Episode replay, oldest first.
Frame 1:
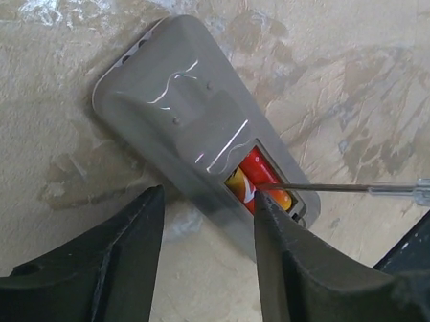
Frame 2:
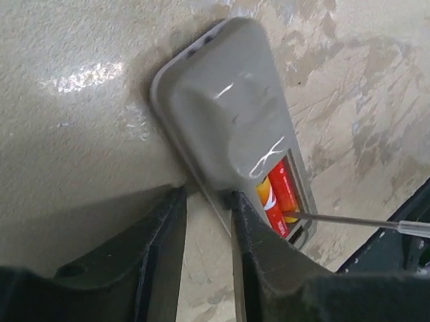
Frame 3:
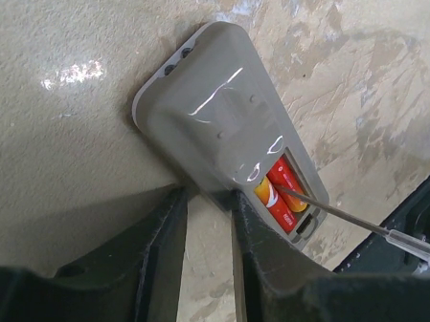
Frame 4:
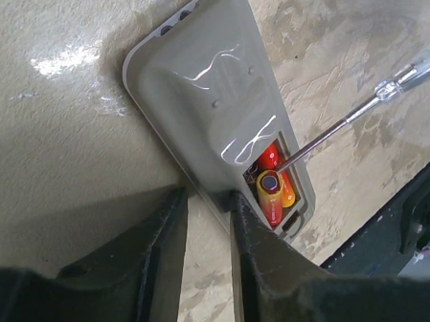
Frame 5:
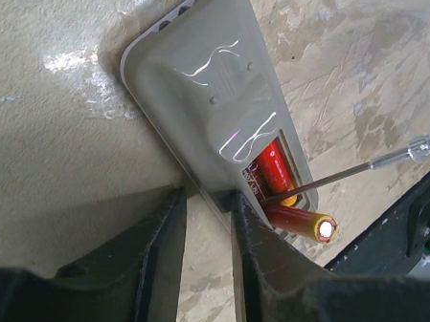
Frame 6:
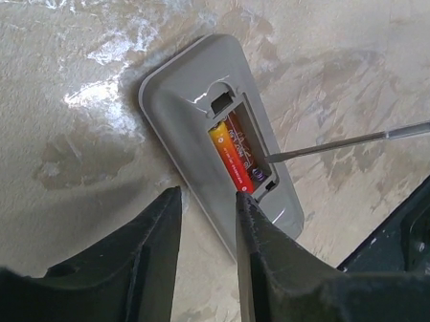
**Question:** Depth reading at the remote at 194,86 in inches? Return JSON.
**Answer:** {"value_in": 5.6}

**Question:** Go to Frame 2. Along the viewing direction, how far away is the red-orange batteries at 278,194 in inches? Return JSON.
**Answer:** {"value_in": 6.7}

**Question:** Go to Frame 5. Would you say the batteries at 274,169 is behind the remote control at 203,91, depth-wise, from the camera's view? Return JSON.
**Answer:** {"value": true}

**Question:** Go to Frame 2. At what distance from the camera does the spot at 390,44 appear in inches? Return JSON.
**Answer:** {"value_in": 9.1}

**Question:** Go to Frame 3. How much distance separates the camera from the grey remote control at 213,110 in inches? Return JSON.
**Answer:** {"value_in": 4.8}

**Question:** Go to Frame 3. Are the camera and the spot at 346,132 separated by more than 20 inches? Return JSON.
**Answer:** {"value": false}

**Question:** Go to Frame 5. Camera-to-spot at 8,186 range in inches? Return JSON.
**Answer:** {"value_in": 4.3}

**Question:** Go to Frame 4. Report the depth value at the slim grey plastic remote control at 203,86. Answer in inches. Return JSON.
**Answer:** {"value_in": 4.5}

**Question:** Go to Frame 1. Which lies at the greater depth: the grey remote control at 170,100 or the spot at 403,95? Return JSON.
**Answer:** {"value": "spot at 403,95"}

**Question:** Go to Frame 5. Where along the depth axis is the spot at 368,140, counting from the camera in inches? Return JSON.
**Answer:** {"value_in": 9.6}

